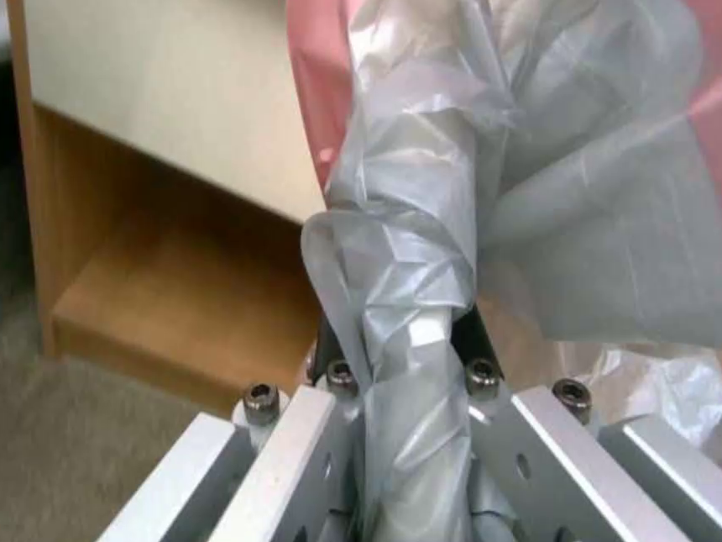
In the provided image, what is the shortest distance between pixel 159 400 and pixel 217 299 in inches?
5.03

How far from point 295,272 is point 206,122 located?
1.140 ft

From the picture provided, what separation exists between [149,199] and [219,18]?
0.416 metres

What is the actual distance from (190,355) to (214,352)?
0.030 m

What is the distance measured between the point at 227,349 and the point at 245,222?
8.69 inches

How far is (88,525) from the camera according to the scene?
43.0cm

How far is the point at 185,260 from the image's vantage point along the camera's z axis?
0.612 m

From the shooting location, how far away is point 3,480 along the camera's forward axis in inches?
16.70

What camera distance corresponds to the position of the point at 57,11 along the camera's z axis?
1.054 ft

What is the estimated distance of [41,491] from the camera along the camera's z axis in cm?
43.1

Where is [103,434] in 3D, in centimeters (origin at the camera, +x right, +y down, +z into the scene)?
(-31.0, 14.8, 48.5)

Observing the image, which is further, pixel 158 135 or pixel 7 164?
pixel 7 164

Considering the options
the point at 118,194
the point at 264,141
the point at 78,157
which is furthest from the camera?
the point at 118,194

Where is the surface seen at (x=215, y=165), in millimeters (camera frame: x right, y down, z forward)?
(-135, -74, 376)

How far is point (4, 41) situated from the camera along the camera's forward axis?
364mm

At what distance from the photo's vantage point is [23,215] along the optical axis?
0.599 m

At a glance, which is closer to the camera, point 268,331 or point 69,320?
point 69,320

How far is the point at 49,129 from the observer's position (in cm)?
38.8

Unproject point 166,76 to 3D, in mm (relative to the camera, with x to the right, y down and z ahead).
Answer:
(-164, -123, 340)

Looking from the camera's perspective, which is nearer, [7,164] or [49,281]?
[49,281]

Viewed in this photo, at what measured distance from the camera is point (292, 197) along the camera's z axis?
0.385 metres

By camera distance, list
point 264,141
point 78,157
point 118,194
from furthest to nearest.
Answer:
point 118,194
point 78,157
point 264,141

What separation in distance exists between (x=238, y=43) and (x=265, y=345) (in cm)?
33.9
